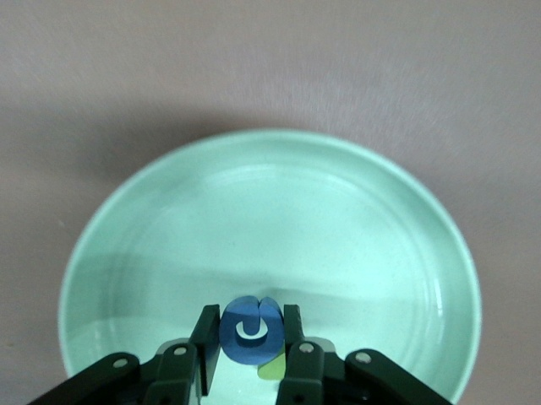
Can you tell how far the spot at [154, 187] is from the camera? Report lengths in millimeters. 145mm, roughly.
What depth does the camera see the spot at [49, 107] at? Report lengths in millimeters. Roughly 155mm from the viewpoint.
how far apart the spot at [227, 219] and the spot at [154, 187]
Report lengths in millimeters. I get 38mm.
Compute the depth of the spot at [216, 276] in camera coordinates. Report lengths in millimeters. The depth is 169mm.
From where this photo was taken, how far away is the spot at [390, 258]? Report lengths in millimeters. 166mm or so.
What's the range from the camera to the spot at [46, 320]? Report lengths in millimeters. I'd say 179mm.
